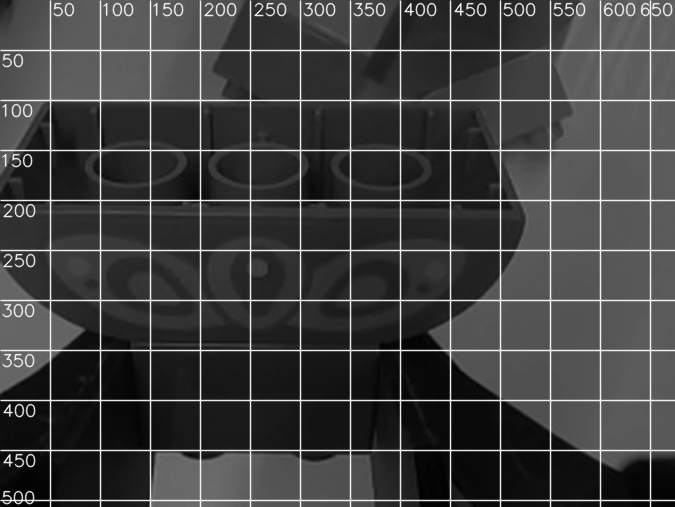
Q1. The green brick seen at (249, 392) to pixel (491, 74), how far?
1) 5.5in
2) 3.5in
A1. 1

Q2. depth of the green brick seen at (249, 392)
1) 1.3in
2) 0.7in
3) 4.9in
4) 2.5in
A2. 3

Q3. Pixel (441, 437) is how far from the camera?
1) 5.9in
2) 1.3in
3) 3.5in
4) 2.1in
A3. 3

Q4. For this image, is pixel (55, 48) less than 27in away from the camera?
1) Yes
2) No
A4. 1

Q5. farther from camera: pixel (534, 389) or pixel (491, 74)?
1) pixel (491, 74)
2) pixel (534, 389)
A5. 2

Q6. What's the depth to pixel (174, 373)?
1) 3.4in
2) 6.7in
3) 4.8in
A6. 3

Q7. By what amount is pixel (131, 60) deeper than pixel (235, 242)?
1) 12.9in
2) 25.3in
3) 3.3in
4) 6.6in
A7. 4

